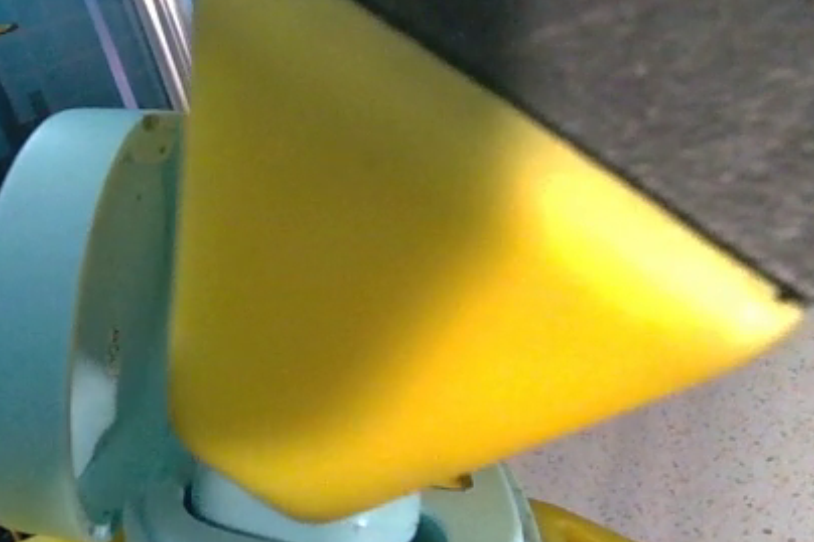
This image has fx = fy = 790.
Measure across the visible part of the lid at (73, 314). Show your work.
True size: about 3.5 cm
Edge pixels: (70, 111), (77, 541)
Apparent size = sqrt((77 - 70)^2 + (541 - 111)^2) = 430 px
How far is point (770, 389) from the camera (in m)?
0.433
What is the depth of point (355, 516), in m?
0.064
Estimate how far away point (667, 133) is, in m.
0.036
